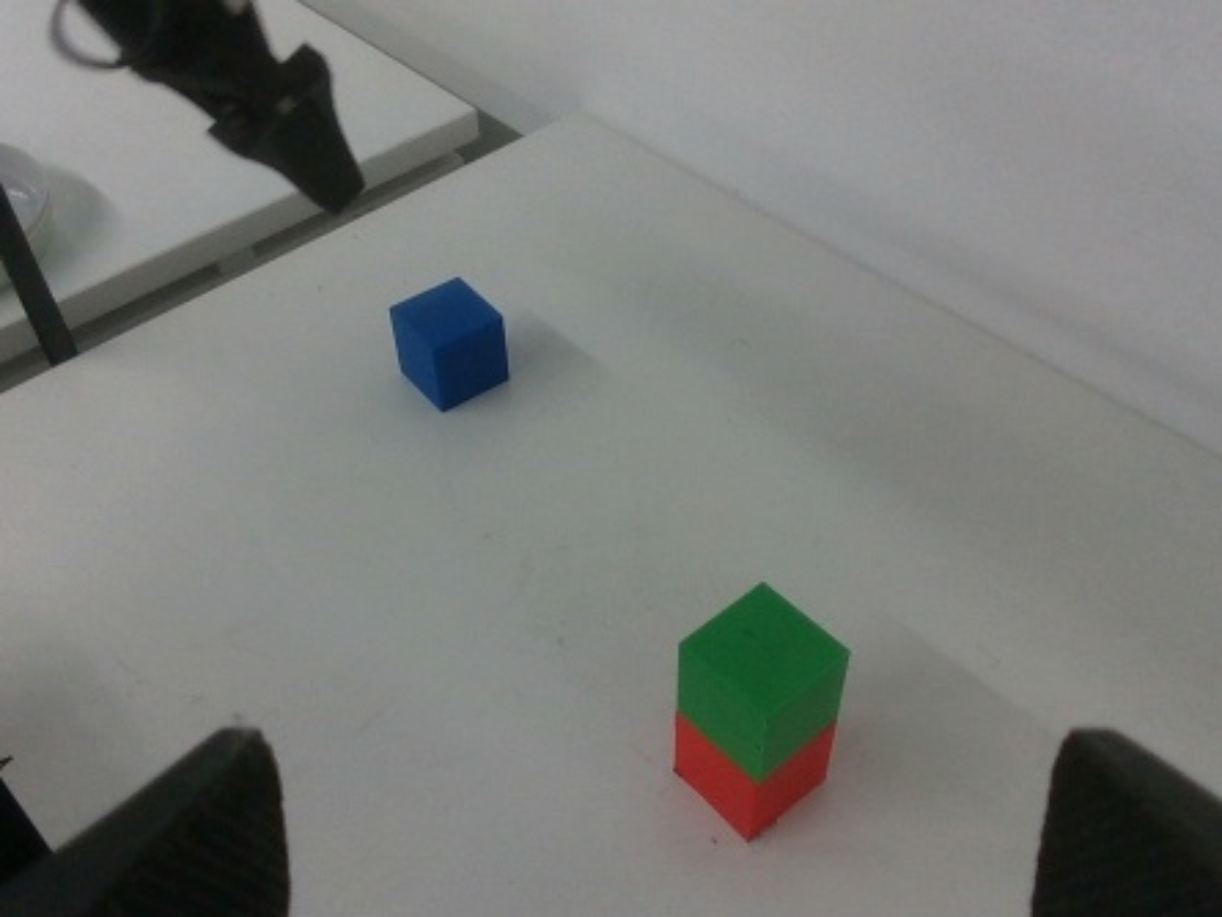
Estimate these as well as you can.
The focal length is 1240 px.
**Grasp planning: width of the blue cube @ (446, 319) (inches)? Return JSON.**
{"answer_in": 2.6}

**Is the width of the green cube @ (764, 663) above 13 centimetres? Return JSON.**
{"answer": false}

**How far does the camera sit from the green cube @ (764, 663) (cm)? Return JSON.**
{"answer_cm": 49.4}

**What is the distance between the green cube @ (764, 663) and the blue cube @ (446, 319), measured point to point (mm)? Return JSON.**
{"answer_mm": 321}

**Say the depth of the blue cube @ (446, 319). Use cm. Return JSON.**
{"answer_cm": 72.0}

